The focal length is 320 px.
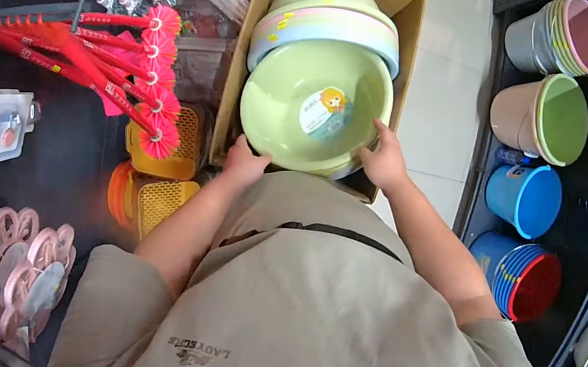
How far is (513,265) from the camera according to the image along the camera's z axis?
1141 mm

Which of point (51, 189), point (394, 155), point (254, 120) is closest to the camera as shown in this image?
point (394, 155)

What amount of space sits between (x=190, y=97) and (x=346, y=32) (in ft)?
2.074

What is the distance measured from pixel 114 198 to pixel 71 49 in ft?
2.888

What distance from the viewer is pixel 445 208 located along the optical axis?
164.3 cm

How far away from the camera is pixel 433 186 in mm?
1601

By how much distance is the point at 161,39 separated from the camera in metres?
0.620

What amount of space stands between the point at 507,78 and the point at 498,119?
317 mm

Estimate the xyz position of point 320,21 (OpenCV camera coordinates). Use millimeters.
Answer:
(50, -326, 579)

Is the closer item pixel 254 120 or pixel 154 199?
pixel 254 120

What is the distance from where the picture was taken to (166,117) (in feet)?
2.127

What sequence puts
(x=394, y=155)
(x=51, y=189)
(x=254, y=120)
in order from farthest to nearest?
(x=51, y=189), (x=254, y=120), (x=394, y=155)

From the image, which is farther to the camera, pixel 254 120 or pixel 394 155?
pixel 254 120

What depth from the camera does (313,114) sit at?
2.592ft

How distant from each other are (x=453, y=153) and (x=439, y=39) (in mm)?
617

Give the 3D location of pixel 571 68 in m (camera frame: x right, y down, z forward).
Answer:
(1.181, -0.488, 0.902)

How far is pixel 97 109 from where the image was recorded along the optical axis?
94.3cm

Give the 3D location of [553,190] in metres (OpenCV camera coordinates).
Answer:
(1.246, 0.050, 1.154)

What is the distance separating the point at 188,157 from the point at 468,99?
142.1 centimetres

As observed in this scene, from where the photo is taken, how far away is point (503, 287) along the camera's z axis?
112.7 centimetres

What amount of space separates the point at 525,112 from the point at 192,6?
1.390m

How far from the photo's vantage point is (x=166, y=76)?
65.5 cm

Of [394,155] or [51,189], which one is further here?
[51,189]
